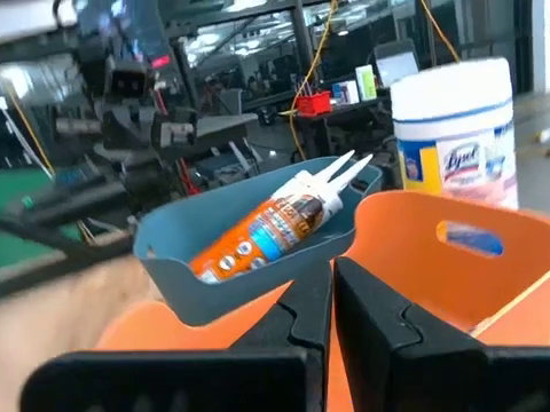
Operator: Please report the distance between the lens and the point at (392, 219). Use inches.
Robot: 13.7in
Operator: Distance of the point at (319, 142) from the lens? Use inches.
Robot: 129.5in
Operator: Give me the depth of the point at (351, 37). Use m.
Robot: 4.187m
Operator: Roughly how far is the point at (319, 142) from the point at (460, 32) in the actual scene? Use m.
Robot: 2.909m
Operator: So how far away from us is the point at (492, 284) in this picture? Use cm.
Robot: 28.4cm
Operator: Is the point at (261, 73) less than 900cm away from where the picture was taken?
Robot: Yes
